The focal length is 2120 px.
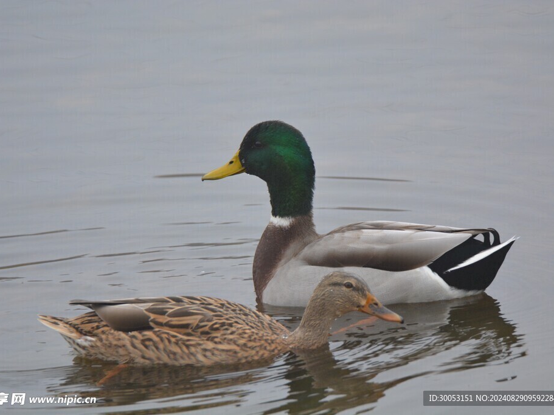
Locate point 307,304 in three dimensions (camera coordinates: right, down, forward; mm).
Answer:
(259, 824, 18031)

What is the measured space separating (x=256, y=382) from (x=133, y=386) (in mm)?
877

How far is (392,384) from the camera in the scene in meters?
14.7

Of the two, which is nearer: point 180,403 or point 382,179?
point 180,403

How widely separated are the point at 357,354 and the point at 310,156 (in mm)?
4116

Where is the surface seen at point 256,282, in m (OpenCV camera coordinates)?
(-0.18, 0.69, 19.42)

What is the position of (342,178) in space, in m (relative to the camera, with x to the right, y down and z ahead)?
(0.76, -0.33, 24.80)

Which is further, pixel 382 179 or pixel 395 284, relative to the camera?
pixel 382 179

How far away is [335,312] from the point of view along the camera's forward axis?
643 inches

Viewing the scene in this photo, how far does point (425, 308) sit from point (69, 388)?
4.46 metres

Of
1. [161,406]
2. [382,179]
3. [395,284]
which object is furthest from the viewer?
[382,179]

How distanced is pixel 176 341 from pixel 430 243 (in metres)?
3.81

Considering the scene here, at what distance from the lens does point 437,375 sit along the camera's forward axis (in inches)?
588

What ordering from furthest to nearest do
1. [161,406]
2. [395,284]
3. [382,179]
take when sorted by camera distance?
[382,179] > [395,284] > [161,406]

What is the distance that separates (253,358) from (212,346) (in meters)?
0.34

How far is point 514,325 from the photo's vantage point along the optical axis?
17123 millimetres

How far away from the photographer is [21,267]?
2050 centimetres

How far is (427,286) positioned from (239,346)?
3430 mm

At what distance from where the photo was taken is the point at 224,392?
14.6 meters

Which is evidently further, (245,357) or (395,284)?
(395,284)

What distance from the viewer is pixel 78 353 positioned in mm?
16189

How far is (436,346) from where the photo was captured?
16.3 meters

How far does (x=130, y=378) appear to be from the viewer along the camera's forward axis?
15360mm
